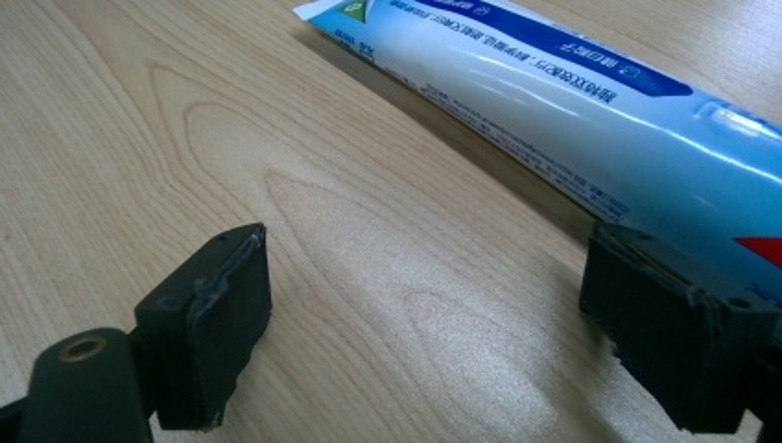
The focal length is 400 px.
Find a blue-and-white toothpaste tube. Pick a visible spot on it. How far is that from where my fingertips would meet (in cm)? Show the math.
Where the fingertips would meet: at (421, 244), depth ≈ 11.2 cm
Blue-and-white toothpaste tube: at (663, 157), depth ≈ 8.9 cm
Ahead = object depth - fingertip depth = 8.9 - 11.2 = -2.3 cm
Right of the fingertips ≈ 5.2 cm
Down from the fingertips ≈ -2.1 cm
Total distance = sqrt(ahead^2 + right^2 + down^2) = sqrt((-2.3)^2 + 5.2^2 + (-2.1)^2) = 6.1 cm
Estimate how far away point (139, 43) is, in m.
0.156
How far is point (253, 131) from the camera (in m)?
0.132
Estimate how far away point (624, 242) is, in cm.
7.5
